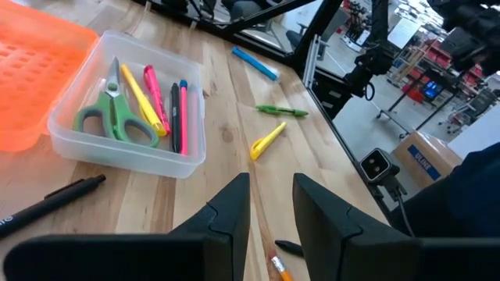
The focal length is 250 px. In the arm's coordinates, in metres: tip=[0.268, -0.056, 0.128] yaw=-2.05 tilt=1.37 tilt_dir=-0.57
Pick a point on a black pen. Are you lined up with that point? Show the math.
Black pen: at (68, 193)
Where the gripper would land, going straight down: below the image
Offset right in the image: about -0.113 m
Offset up in the image: about 0.060 m
Image right, in the arm's axes = (cos(yaw), sin(yaw)) = (cos(-2.05), sin(-2.05)) = (-0.461, -0.887)
Image up, in the arm's axes = (-sin(yaw), cos(yaw)) = (0.887, -0.461)
Move = offset right * image right + offset up * image up = -0.113 * (-0.461, -0.887) + 0.060 * (0.887, -0.461) = (0.105, 0.073) m
Goal = tip + move = (0.268, -0.056) + (0.105, 0.073) = (0.373, 0.017) m
Length of the move = sqrt(0.105^2 + 0.073^2) = 0.128 m
Lined up (within 0.02 m)? 0.128 >= 0.02, so no
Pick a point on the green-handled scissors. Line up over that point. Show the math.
Green-handled scissors: at (110, 108)
Where the gripper would land, going straight down: below the image
Offset right in the image: about -0.132 m
Offset up in the image: about 0.165 m
Image right, in the arm's axes = (cos(yaw), sin(yaw)) = (cos(-2.05), sin(-2.05)) = (-0.461, -0.887)
Image up, in the arm's axes = (-sin(yaw), cos(yaw)) = (0.887, -0.461)
Move = offset right * image right + offset up * image up = -0.132 * (-0.461, -0.887) + 0.165 * (0.887, -0.461) = (0.207, 0.041) m
Goal = tip + move = (0.268, -0.056) + (0.207, 0.041) = (0.475, -0.015) m
Length of the move = sqrt(0.207^2 + 0.041^2) = 0.211 m
Lined up already (within 0.02 m)? 0.211 >= 0.02, so no
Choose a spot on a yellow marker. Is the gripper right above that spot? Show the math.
Yellow marker: at (261, 144)
Where the gripper would land, going straight down: below the image
Offset right in the image: about 0.053 m
Offset up in the image: about 0.218 m
Image right, in the arm's axes = (cos(yaw), sin(yaw)) = (cos(-2.05), sin(-2.05)) = (-0.461, -0.887)
Image up, in the arm's axes = (-sin(yaw), cos(yaw)) = (0.887, -0.461)
Move = offset right * image right + offset up * image up = 0.053 * (-0.461, -0.887) + 0.218 * (0.887, -0.461) = (0.169, -0.148) m
Goal = tip + move = (0.268, -0.056) + (0.169, -0.148) = (0.437, -0.204) m
Length of the move = sqrt(0.169^2 + (-0.148)^2) = 0.225 m
Lined up (within 0.02 m)? 0.225 >= 0.02, so no
